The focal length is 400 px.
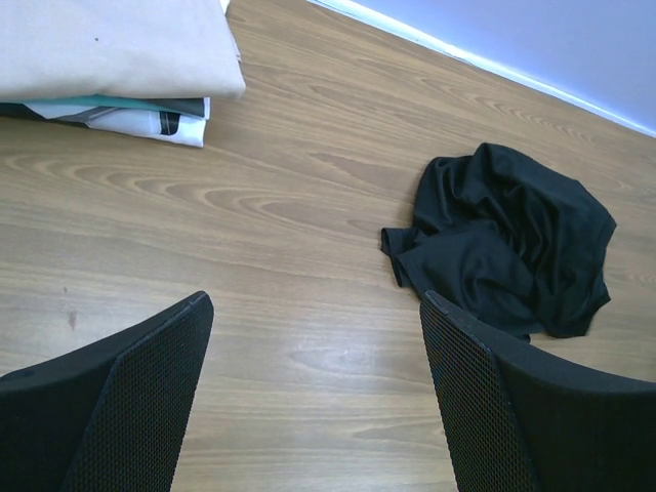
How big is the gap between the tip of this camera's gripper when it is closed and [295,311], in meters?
0.244

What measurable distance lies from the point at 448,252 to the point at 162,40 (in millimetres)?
331

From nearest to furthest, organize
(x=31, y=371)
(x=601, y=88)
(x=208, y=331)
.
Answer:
1. (x=31, y=371)
2. (x=208, y=331)
3. (x=601, y=88)

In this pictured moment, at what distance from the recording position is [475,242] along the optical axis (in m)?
0.440

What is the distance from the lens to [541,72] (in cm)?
65.0

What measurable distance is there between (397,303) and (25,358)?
0.331 metres

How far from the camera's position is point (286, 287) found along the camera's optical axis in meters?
0.393

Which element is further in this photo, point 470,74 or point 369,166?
point 470,74

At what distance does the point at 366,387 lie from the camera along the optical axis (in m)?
0.390

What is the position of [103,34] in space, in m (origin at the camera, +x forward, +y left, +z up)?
(0.300, 0.172, 0.164)

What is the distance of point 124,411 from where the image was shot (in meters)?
0.089

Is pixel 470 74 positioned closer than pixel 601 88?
Yes

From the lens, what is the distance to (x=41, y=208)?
0.336 meters

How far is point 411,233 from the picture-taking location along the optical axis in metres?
0.449

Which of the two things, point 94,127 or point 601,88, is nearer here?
point 94,127

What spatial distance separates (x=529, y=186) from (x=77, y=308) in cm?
48.5

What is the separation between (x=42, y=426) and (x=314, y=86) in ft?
1.571

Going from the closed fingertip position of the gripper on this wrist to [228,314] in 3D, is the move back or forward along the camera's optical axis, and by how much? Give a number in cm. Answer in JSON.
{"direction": "forward", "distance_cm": 21.6}

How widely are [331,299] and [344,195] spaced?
12.1 centimetres

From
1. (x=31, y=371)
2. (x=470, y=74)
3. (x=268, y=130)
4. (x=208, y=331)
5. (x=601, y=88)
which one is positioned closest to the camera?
(x=31, y=371)

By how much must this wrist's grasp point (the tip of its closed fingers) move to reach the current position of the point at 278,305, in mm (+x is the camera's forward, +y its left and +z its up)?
(235, 44, -34)

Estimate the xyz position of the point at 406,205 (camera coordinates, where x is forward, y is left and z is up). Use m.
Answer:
(0.478, -0.090, 0.054)

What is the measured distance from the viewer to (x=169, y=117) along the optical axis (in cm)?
37.2

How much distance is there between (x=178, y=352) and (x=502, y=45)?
0.676 m

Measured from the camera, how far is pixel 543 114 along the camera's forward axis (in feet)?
2.096

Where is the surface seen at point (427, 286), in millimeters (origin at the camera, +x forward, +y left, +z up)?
(433, -105, -38)

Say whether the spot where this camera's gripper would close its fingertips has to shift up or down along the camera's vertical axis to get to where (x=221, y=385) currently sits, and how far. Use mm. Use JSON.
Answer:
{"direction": "down", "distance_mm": 98}
